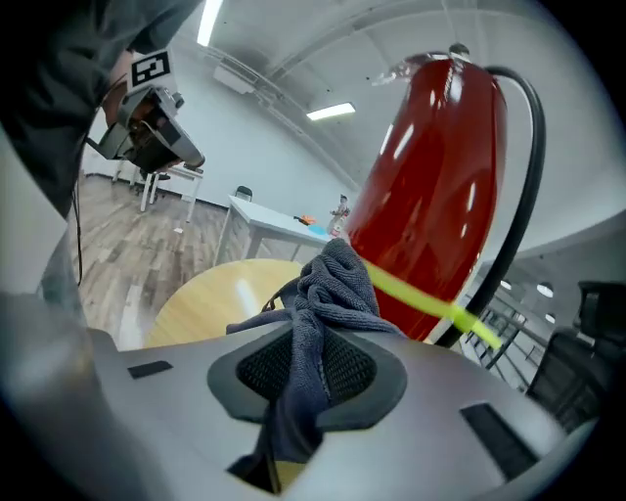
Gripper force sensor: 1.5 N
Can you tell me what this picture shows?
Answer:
A gripper holds a dark grey cloth near a red fire extinguisher and a round wooden surface, in a bright room with white tables and a wood-look floor.
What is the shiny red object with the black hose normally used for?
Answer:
It looks like a fire extinguisher, which is used for putting out small fires.
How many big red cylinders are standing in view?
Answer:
There is one big red cylinder.
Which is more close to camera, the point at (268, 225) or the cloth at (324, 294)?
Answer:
the cloth at (324, 294)
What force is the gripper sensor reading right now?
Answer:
1.5 N
